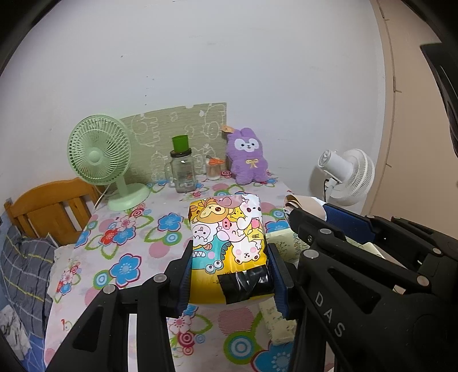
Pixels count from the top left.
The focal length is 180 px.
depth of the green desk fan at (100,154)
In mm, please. 368 mm
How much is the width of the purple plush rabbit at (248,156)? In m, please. 0.137 m
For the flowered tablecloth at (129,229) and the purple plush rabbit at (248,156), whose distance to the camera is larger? The purple plush rabbit
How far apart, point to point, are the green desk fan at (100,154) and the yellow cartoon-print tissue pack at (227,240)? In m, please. 0.460 m
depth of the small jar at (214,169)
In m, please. 0.638 m
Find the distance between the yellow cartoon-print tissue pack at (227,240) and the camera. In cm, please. 10.4 cm
